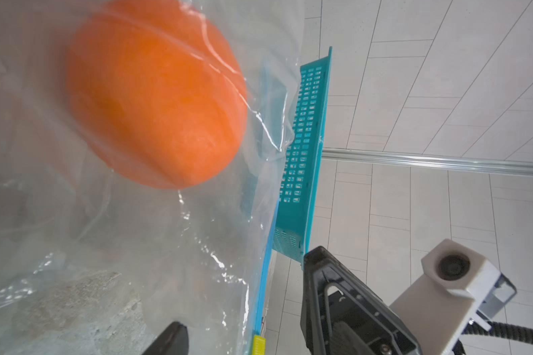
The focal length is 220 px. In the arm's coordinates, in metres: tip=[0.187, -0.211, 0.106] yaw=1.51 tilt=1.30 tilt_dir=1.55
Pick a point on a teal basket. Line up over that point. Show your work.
Teal basket: pixel (299, 182)
Spot straight below the gripper: (82, 282)
Error right in the picture: about 0.243 m
Error up in the picture: about -0.024 m (measured parallel to the ground, though from here the point appears above the landing spot)
Picture right, in the arm's axes = (cos(yaw), sin(yaw)) = (cos(1.51), sin(1.51)) = (0.061, 0.998)
Picture up, in the arm's axes = (-sin(yaw), cos(yaw)) = (-0.998, 0.061)
Move = error right * picture right + error up * picture up = 0.243 * (0.061, 0.998) + (-0.024) * (-0.998, 0.061) = (0.039, 0.241) m
Goal = tip + move = (0.187, -0.211) + (0.039, 0.241) = (0.226, 0.030) m
Distance to move = sqrt(0.039^2 + 0.241^2) = 0.244 m
Already lined up (within 0.02 m)? 0.244 >= 0.02, so no
